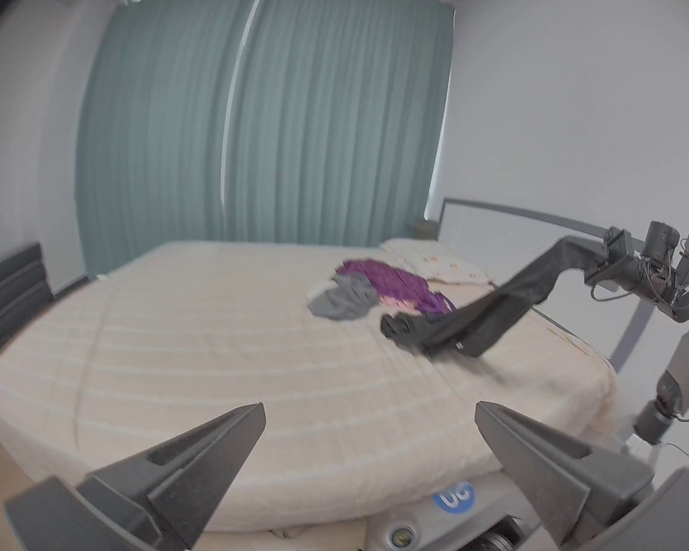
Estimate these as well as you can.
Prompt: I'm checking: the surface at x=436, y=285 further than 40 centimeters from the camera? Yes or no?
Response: yes

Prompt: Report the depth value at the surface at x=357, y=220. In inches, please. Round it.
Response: Approximately 73 inches.

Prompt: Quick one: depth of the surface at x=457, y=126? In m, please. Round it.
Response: Looks like 1.46 meters.

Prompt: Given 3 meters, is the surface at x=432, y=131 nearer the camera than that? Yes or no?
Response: yes

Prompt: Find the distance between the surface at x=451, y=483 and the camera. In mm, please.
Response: About 294 millimeters from the camera.

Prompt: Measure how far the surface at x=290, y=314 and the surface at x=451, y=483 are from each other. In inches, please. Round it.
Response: ~23 inches

